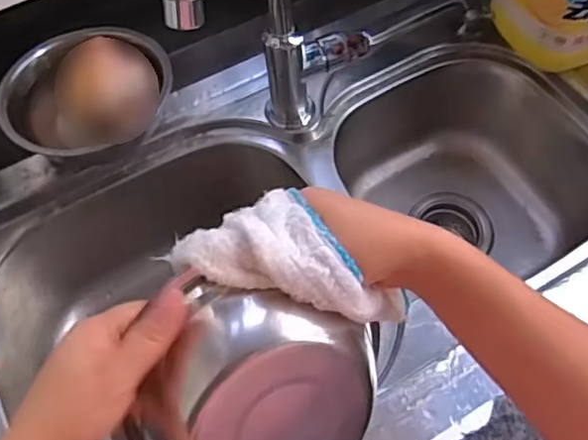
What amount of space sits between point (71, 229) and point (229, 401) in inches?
15.52

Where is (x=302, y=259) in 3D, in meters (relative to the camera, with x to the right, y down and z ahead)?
(0.005, 0.022, 0.368)

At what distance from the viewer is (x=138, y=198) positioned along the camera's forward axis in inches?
28.38

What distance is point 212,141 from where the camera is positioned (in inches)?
27.62

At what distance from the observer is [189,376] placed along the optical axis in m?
0.379

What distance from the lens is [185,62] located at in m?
0.765

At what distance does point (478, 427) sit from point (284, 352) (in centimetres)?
23.7

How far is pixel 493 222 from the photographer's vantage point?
81.1 centimetres

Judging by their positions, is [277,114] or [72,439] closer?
[72,439]

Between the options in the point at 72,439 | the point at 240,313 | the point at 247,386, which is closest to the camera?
the point at 72,439

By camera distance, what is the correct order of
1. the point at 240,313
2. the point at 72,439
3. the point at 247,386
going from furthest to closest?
the point at 240,313 → the point at 247,386 → the point at 72,439

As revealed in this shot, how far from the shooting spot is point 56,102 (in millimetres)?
676

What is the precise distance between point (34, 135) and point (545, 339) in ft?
1.793

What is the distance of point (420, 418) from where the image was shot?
535mm

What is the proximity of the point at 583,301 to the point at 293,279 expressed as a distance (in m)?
0.341

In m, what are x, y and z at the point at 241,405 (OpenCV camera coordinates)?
(-0.030, 0.106, 0.373)

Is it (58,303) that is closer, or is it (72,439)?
(72,439)

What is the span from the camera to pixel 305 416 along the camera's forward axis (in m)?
0.385

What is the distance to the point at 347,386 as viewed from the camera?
393 millimetres

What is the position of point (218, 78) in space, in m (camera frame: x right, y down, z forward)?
(-0.089, -0.167, 0.722)

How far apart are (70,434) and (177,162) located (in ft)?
1.342

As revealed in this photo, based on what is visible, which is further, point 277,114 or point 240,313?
point 277,114

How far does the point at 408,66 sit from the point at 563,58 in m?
0.175
